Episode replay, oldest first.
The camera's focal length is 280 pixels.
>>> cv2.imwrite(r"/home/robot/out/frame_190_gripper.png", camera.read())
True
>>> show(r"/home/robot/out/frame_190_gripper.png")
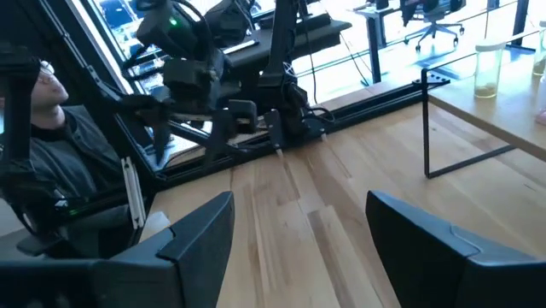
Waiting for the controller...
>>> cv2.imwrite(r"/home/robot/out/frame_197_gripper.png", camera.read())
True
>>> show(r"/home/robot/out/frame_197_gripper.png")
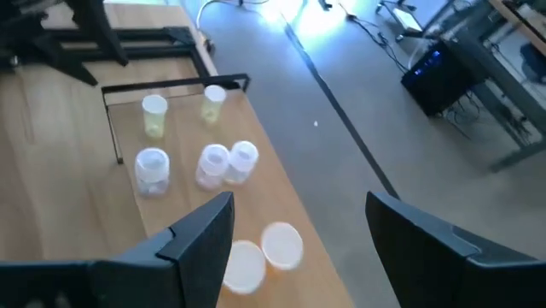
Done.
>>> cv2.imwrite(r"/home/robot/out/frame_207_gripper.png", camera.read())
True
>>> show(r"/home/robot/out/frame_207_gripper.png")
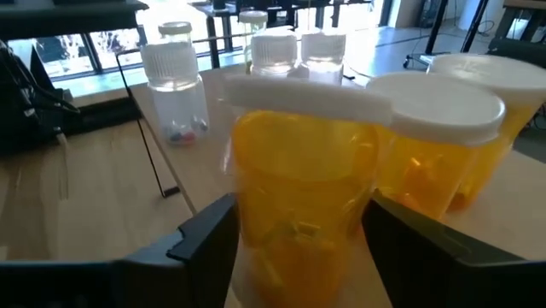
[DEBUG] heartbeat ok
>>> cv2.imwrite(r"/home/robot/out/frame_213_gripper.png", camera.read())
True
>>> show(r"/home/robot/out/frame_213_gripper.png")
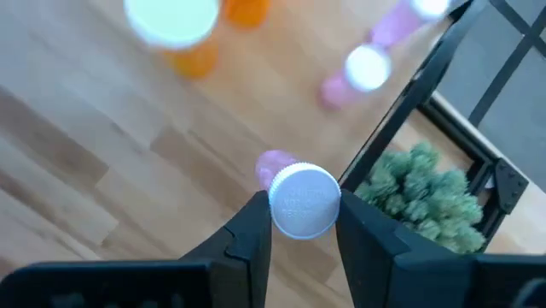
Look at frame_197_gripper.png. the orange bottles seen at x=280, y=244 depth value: 11.0 inches
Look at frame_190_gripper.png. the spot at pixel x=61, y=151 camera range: 40.7 inches
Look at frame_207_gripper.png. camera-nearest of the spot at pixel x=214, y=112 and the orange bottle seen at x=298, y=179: The orange bottle seen at x=298, y=179
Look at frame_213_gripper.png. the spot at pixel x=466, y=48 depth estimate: 55.0 inches
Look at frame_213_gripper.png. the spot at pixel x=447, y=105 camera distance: 16.0 inches
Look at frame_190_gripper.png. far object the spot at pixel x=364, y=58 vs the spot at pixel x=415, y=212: The spot at pixel x=364, y=58
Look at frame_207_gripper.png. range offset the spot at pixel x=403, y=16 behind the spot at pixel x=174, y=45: 175.9 inches
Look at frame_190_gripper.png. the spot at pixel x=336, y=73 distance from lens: 134.7 inches
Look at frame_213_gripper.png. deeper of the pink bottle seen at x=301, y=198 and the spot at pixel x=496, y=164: The spot at pixel x=496, y=164
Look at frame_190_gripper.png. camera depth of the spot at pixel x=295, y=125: 24.8 inches
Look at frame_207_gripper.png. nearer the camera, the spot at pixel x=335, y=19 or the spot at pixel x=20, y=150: The spot at pixel x=20, y=150
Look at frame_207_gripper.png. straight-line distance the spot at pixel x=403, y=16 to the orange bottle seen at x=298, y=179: 217.5 inches
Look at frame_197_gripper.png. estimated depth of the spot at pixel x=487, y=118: 112.4 inches
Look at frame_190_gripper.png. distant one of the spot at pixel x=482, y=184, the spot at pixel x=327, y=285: The spot at pixel x=482, y=184
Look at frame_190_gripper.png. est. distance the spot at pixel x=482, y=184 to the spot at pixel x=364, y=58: 127.7 inches
